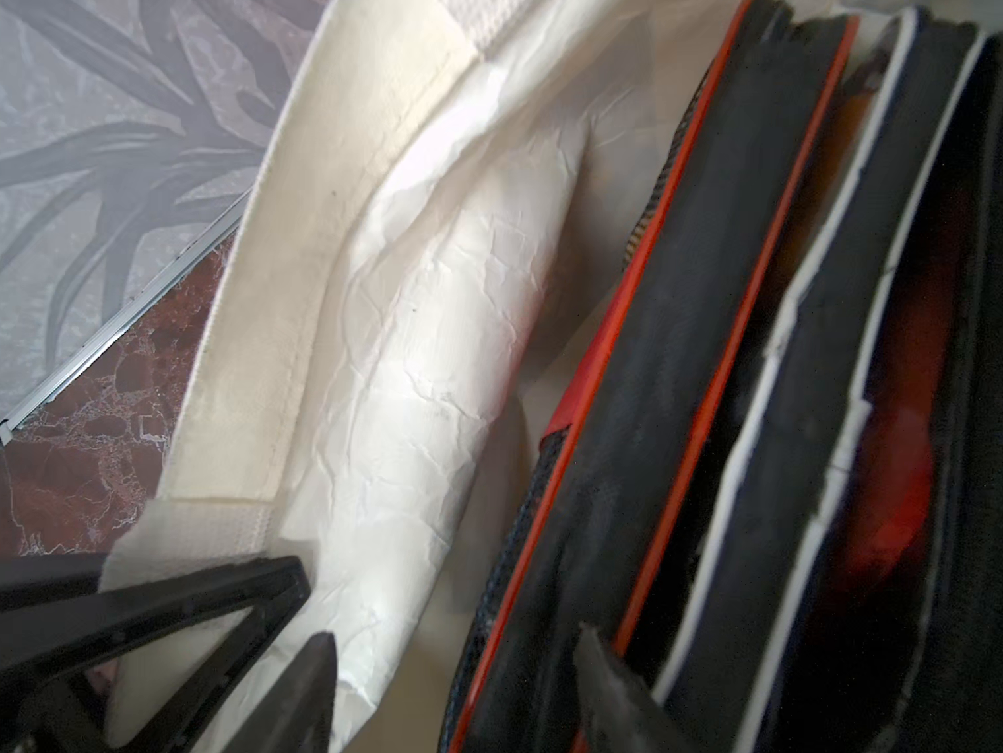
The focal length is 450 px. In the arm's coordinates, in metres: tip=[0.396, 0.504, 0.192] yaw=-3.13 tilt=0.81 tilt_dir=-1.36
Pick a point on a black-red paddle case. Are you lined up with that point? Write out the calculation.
Black-red paddle case: pixel (622, 424)
Going straight down, the gripper lands at: (470, 638)
Offset right in the image ≈ 0.039 m
Offset up in the image ≈ 0.045 m
Image right, in the arm's axes = (cos(yaw), sin(yaw)) = (cos(-3.13), sin(-3.13)) = (-1.000, -0.012)
Image up, in the arm's axes = (-sin(yaw), cos(yaw)) = (0.012, -1.000)
Move = offset right * image right + offset up * image up = 0.039 * (-1.000, -0.012) + 0.045 * (0.012, -1.000) = (-0.038, -0.045) m
New position = tip + move = (0.396, 0.504) + (-0.038, -0.045) = (0.358, 0.459) m
Distance to move = sqrt((-0.038)^2 + (-0.045)^2) = 0.059 m
Lined up (within 0.02 m)? 0.059 >= 0.02, so no
